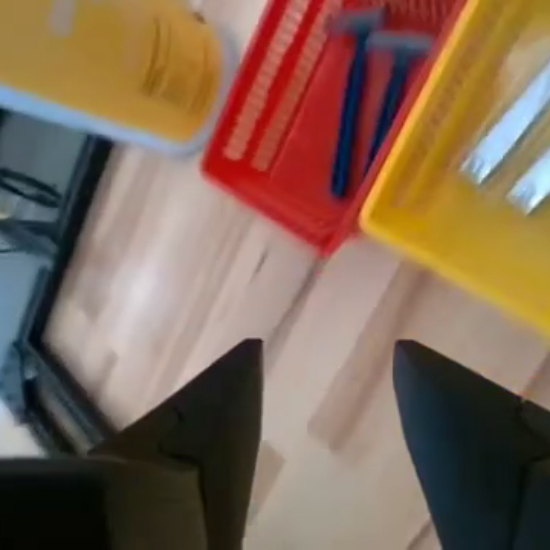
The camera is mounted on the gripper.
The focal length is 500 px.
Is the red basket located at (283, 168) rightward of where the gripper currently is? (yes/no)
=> no
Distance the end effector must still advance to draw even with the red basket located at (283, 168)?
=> Roughly 25.0 cm.
